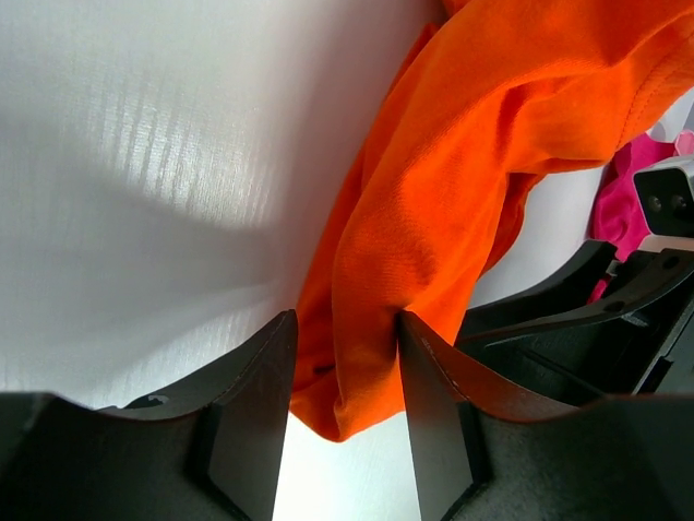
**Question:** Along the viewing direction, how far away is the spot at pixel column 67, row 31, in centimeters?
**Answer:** The depth is 9.2 cm.

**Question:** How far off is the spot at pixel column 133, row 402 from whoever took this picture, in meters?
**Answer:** 0.074 m or so.

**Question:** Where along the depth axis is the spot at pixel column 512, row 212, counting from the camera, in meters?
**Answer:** Estimated at 0.222 m.

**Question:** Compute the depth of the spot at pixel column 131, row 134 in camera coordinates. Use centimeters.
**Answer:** The depth is 10.7 cm.

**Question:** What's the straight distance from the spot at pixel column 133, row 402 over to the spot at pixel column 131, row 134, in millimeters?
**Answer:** Straight line: 67 mm.

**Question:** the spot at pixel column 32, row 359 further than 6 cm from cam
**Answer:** Yep.

